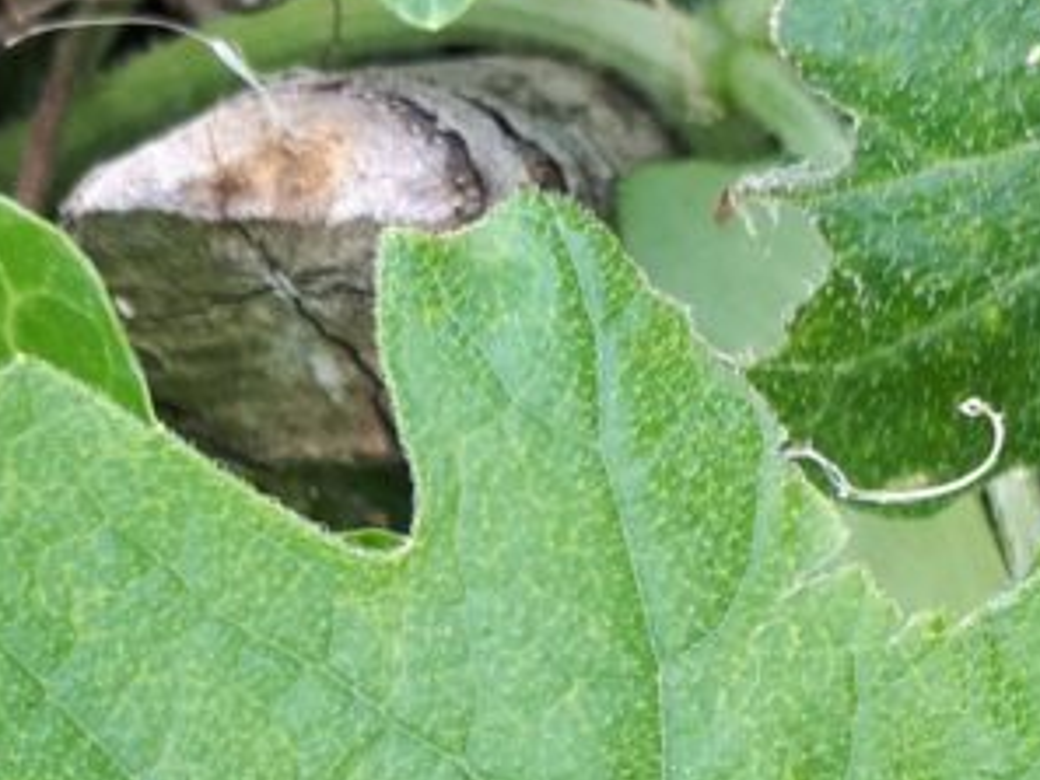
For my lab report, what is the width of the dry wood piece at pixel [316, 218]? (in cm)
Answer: Looks like 2.8 centimeters.
